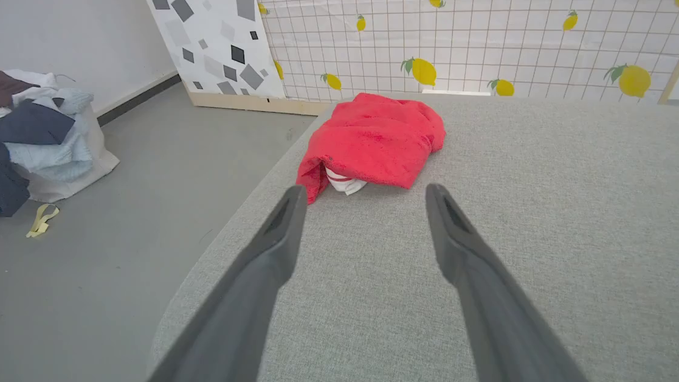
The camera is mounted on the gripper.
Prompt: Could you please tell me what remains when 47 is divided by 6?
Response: Dividing 47 by 6 leaves a remainder of 5.

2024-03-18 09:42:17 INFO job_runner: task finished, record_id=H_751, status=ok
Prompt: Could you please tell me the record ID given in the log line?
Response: The record ID in the log line is H_751.

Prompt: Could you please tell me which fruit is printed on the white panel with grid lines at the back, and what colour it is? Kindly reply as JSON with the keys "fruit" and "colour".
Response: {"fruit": "lemon", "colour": "yellow"}

Prompt: What is the distance between the camera and point column 458, row 151?
Response: 36 cm

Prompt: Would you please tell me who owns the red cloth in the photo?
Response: I'm afraid I can't tell from the photo who owns the red cloth.

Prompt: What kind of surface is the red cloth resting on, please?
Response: A plain grey, fabric-like surface

Prompt: Looking at this photo, what's the depth of point column 20, row 211?
Response: 115 cm

